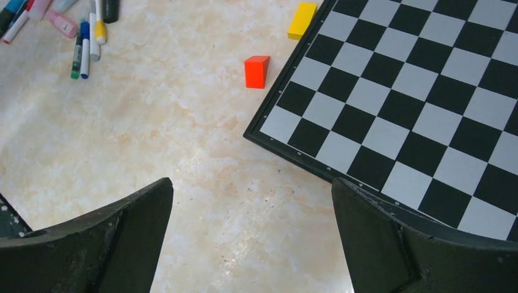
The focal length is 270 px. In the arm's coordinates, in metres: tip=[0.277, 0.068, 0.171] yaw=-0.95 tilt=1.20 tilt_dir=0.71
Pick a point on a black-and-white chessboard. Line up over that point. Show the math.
Black-and-white chessboard: pixel (387, 112)
Spot straight below the gripper: (284, 210)
Error right in the picture ~ 0.116 m
Error up in the picture ~ 0.097 m
Picture right, in the arm's axes = (cos(yaw), sin(yaw)) = (cos(-0.95), sin(-0.95)) = (0.582, -0.813)
Picture up, in the arm's axes = (-sin(yaw), cos(yaw)) = (0.813, 0.582)
Move = error right * picture right + error up * picture up = 0.116 * (0.582, -0.813) + 0.097 * (0.813, 0.582) = (0.146, -0.038) m
Goal = tip + move = (0.277, 0.068) + (0.146, -0.038) = (0.423, 0.030) m
Length of the move = sqrt(0.146**2 + (-0.038)**2) = 0.151 m
Lined up already (within 0.02 m)? 0.151 >= 0.02, so no
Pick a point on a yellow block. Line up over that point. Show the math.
Yellow block: pixel (301, 24)
Spot straight below the gripper: (284, 210)
Error right in the picture ~ 0.032 m
Error up in the picture ~ 0.235 m
Picture right, in the arm's axes = (cos(yaw), sin(yaw)) = (cos(-0.95), sin(-0.95)) = (0.582, -0.813)
Picture up, in the arm's axes = (-sin(yaw), cos(yaw)) = (0.813, 0.582)
Move = error right * picture right + error up * picture up = 0.032 * (0.582, -0.813) + 0.235 * (0.813, 0.582) = (0.210, 0.111) m
Goal = tip + move = (0.277, 0.068) + (0.210, 0.111) = (0.487, 0.179) m
Length of the move = sqrt(0.210**2 + 0.111**2) = 0.238 m
Lined up already (within 0.02 m)? 0.238 >= 0.02, so no
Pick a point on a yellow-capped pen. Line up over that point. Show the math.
Yellow-capped pen: pixel (101, 36)
Spot straight below the gripper: (284, 210)
Error right in the picture ~ -0.288 m
Error up in the picture ~ 0.277 m
Picture right, in the arm's axes = (cos(yaw), sin(yaw)) = (cos(-0.95), sin(-0.95)) = (0.582, -0.813)
Picture up, in the arm's axes = (-sin(yaw), cos(yaw)) = (0.813, 0.582)
Move = error right * picture right + error up * picture up = -0.288 * (0.582, -0.813) + 0.277 * (0.813, 0.582) = (0.058, 0.395) m
Goal = tip + move = (0.277, 0.068) + (0.058, 0.395) = (0.335, 0.463) m
Length of the move = sqrt(0.058**2 + 0.395**2) = 0.399 m
Lined up already (within 0.02 m)? 0.399 >= 0.02, so no
